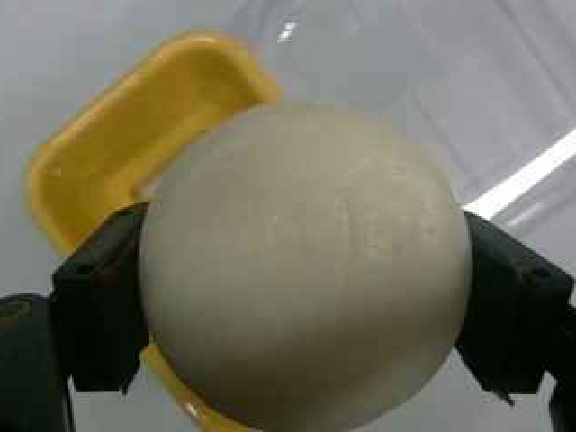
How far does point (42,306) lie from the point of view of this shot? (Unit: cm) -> roughly 6.4 centimetres
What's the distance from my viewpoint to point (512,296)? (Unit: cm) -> roughly 7.2 centimetres
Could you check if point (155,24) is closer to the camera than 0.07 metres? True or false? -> false
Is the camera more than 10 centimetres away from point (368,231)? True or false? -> false
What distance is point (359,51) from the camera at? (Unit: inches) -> roughly 6.3 inches
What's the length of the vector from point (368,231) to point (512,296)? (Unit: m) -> roughly 0.028 metres
